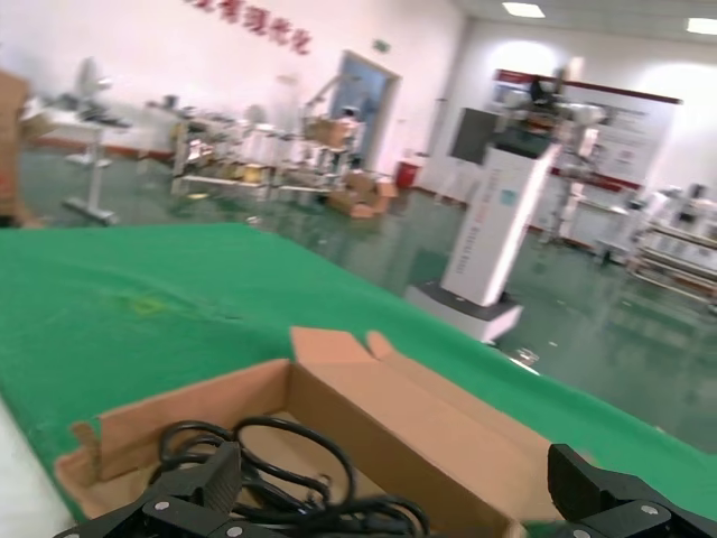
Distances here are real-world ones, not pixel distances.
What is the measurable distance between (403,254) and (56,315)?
3.694m

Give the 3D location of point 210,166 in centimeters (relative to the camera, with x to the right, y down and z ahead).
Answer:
(-155.9, -108.8, 452.5)

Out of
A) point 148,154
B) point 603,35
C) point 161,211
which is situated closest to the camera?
point 161,211

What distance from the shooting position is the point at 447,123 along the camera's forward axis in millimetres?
6931

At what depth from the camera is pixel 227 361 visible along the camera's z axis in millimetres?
482

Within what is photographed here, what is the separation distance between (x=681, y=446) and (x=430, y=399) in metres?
0.340

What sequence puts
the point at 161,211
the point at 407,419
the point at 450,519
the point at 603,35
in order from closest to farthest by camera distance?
1. the point at 450,519
2. the point at 407,419
3. the point at 161,211
4. the point at 603,35

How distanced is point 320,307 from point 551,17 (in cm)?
684.3

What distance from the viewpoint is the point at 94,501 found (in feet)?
0.910

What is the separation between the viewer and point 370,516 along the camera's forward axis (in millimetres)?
304

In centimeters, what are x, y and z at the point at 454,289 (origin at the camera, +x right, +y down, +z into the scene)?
(53.8, 10.4, 253.6)

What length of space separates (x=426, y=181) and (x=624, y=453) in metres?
6.828

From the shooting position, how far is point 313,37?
5130 millimetres

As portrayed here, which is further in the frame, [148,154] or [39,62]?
[148,154]

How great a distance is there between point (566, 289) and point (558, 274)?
1.778ft

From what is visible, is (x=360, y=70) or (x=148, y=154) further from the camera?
(x=360, y=70)

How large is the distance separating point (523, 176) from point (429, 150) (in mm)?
5090

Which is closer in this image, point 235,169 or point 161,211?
point 161,211

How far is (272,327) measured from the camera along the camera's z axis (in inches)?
22.70

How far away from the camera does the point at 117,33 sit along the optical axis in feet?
12.664

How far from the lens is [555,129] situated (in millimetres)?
2346

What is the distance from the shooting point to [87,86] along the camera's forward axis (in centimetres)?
368.2

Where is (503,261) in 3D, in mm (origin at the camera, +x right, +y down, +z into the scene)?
(778, -54, 2394)
